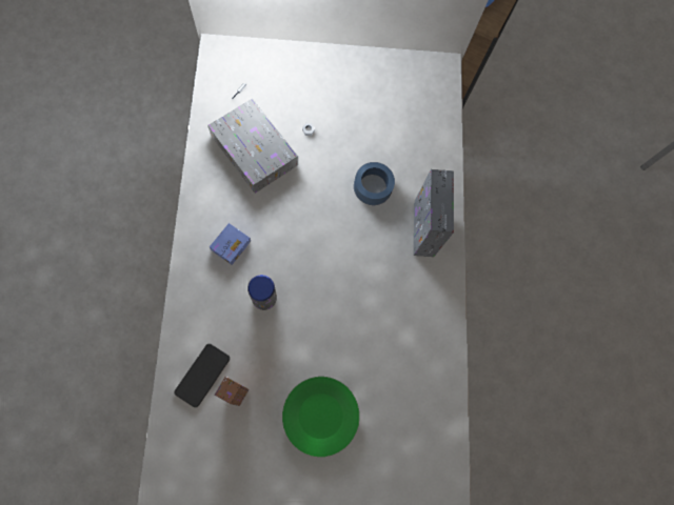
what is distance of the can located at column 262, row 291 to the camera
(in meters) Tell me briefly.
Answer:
I'd estimate 1.34 metres.
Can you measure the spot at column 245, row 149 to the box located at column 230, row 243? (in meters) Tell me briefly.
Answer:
Around 0.26 metres, point to point.
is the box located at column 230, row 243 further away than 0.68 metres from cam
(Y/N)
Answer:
Y.
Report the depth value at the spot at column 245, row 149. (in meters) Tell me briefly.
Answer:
1.51 metres, roughly.
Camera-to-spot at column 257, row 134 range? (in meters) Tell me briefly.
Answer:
The spot at column 257, row 134 sits about 1.53 metres away.
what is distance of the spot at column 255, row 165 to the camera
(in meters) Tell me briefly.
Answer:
Maybe 1.50 metres.
